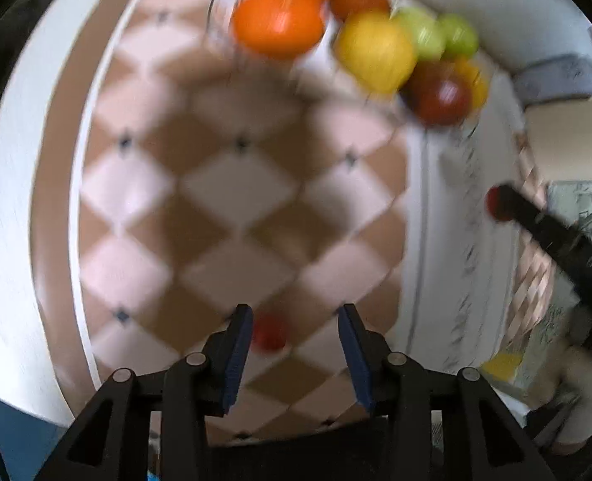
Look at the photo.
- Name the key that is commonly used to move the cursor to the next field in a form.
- The Tab key
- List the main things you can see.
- There are dark gripper fingers, small round red objects, a group of colourful fruit-like items and a diamond-patterned surface.
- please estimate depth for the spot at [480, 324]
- ~27.3 cm
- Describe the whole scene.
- A dark two-fingered gripper reaches over a surface with a brown and pale diamond pattern, with a small round red object between its fingers. Colourful fruit-like items are gathered at the top of the view. Another dark gripper at the right is near a second small red object.
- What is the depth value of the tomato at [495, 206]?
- ~14.6 cm
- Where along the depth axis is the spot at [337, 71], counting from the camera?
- ~17.1 cm
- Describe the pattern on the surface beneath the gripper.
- It has a checked pattern of brown and pale diamonds with small dark marks at some of the corners.
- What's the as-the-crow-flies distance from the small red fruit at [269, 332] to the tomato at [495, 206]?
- ~18.7 cm
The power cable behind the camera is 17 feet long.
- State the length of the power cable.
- The power cable is 17 feet long.
